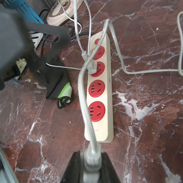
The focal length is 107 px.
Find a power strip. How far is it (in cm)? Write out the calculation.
Position in the image: (108, 91)
Edges: (86, 89), (111, 88)
Apparent span = √((111 - 86)² + (89 - 88)²) = 25 px
True span ≈ 5.2 cm
Depth = focal length · true span / apparent span = 107 · 5.2 / 25 = 22.3 cm
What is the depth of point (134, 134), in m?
0.180
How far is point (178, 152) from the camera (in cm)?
14.6
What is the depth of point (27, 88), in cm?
42.3
